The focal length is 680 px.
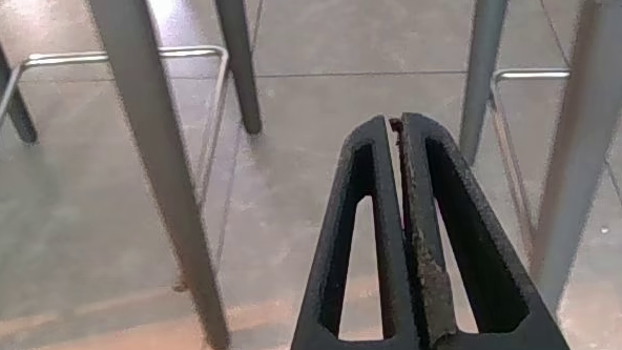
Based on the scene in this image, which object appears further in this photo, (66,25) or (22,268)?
(66,25)

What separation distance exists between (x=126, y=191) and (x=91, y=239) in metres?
0.104

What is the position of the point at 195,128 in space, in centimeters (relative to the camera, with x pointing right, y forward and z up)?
(-20.4, 122.7, 8.3)

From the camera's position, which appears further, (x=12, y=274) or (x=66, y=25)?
(x=66, y=25)

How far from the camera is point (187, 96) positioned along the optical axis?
4.257 ft

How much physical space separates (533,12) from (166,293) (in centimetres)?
97.4

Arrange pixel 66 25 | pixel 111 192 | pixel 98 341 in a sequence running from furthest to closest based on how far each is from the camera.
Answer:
pixel 66 25 → pixel 111 192 → pixel 98 341

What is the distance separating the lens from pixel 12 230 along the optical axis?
107.3cm

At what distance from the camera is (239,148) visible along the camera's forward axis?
1.180m

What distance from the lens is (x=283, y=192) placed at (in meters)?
1.099

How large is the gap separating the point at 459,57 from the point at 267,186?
1.631ft

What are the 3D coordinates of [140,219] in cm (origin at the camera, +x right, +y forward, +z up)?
(-26.5, 107.5, -6.9)

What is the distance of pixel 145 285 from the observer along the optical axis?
985 mm

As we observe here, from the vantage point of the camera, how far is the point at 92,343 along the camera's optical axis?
923 mm

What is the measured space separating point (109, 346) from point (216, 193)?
0.976 ft

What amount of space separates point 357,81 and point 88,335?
0.665m

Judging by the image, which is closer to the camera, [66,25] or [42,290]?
[42,290]

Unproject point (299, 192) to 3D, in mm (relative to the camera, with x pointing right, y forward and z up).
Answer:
(-16, 1097, -29)

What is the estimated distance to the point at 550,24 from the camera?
4.573 ft

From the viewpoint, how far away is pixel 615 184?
106.9 cm

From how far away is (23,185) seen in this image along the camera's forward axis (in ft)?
3.754

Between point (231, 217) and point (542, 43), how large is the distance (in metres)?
0.737

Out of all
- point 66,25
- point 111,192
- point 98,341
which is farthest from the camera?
point 66,25
